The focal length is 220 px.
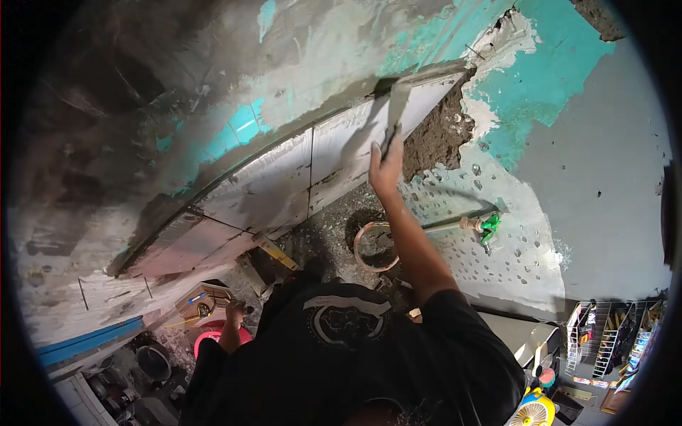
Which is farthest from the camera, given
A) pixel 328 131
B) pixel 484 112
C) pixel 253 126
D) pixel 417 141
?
pixel 417 141

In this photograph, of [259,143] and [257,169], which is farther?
[257,169]

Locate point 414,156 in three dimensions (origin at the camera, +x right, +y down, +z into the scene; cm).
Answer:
(33.2, -27.6, 95.1)

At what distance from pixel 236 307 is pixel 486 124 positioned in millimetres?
938

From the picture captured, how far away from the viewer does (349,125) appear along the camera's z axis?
43.4cm

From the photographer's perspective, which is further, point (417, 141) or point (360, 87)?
point (417, 141)

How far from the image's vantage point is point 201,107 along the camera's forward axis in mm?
167

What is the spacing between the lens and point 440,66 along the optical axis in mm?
403

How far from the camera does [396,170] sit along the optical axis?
43.1 centimetres

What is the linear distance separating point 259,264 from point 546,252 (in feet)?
4.585

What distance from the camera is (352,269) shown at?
136.9 cm

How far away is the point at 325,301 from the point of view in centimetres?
32.5

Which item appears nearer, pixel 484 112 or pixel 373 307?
pixel 373 307

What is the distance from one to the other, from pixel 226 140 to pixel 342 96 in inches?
8.05

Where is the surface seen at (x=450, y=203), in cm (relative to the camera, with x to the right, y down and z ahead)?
(49.3, -5.6, 91.3)

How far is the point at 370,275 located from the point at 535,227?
3.383ft

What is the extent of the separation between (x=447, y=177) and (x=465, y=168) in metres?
0.126

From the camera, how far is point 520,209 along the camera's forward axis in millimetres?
563

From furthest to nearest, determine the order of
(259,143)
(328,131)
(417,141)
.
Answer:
(417,141)
(328,131)
(259,143)

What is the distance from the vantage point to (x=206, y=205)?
329mm

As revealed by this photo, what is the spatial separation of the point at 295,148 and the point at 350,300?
279 millimetres

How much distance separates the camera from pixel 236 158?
1.004ft

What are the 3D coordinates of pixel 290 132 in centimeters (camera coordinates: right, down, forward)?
(-8.6, -13.7, 33.3)
